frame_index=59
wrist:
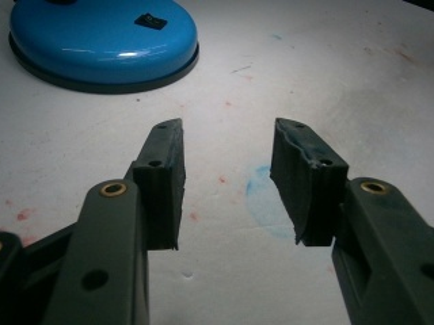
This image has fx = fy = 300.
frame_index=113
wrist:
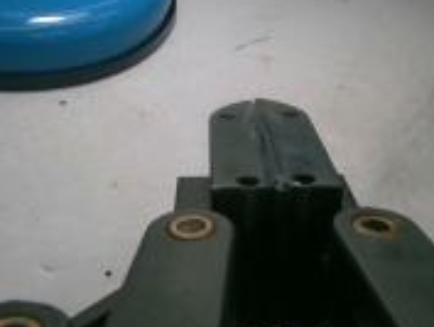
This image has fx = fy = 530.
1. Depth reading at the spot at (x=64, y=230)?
About 16.4 cm.
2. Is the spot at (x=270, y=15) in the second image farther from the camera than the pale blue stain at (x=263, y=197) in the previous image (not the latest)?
Yes.
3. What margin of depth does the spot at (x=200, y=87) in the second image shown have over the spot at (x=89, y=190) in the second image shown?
About 4.8 cm.
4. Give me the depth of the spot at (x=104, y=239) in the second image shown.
About 16.5 cm.
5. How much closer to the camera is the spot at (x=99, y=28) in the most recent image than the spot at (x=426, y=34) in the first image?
19.0 cm.
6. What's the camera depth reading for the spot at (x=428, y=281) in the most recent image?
About 6.5 cm.
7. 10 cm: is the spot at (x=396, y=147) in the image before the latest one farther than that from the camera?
Yes.
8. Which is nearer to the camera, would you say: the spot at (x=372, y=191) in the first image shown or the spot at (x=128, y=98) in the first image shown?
The spot at (x=372, y=191) in the first image shown.
